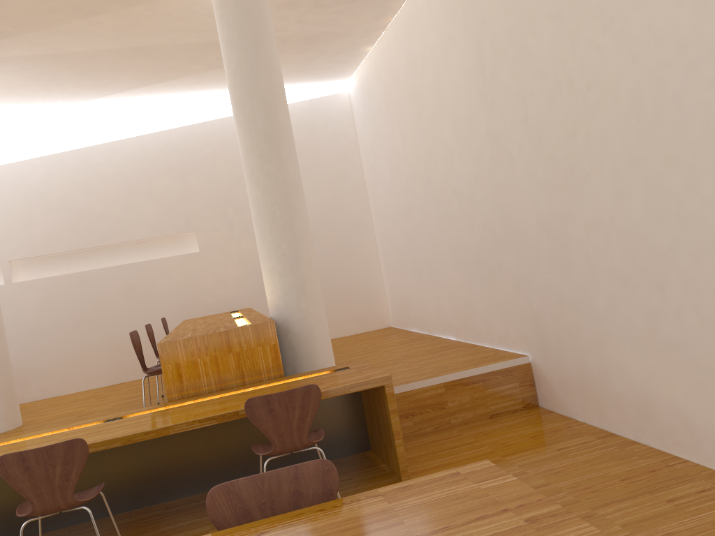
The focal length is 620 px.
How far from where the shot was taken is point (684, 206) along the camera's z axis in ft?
9.22

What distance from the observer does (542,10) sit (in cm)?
360

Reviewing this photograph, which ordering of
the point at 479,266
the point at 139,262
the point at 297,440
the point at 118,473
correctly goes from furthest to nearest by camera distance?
the point at 139,262 → the point at 479,266 → the point at 118,473 → the point at 297,440

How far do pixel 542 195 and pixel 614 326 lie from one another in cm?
97

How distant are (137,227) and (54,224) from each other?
914mm

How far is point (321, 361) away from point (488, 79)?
2371mm

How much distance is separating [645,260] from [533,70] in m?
1.40

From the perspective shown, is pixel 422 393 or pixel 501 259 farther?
pixel 501 259

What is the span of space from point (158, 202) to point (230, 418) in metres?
4.83

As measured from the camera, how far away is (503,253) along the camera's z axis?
4629 millimetres

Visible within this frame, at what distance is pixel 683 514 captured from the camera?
2.54 m

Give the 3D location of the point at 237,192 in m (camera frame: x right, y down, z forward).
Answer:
(-1.49, -0.94, 7.71)

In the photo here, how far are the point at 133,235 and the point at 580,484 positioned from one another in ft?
19.6

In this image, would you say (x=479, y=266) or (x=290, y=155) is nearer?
(x=290, y=155)

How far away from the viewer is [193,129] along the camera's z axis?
762 centimetres

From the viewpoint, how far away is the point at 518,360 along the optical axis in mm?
4483

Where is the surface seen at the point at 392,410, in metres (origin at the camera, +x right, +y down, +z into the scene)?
(0.19, 0.80, 3.48)

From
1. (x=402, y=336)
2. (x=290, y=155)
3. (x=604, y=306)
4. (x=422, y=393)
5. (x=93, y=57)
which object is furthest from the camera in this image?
(x=402, y=336)

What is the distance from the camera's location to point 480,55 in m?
4.43

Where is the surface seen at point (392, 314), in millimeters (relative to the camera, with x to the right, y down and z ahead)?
(453, 596, 7949)

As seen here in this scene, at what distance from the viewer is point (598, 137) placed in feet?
10.9

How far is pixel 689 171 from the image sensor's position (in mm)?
2744

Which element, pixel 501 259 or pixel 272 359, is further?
pixel 501 259
